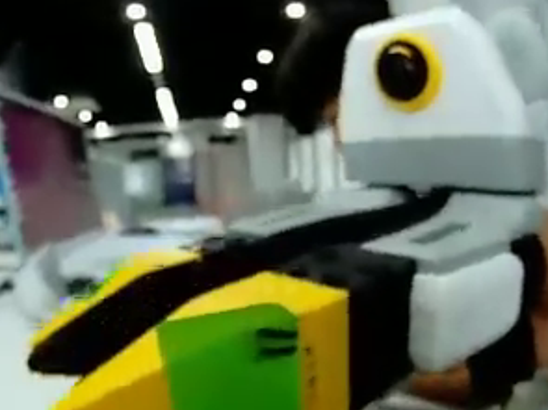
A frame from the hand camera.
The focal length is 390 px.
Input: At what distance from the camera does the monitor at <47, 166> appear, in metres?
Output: 0.516
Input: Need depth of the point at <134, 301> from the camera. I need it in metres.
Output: 0.092
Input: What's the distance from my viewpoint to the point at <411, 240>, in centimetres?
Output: 8.5
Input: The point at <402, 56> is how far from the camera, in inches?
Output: 4.9
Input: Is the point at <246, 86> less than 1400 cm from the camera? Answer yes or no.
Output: Yes
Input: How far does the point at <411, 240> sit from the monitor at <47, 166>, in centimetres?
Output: 56.7
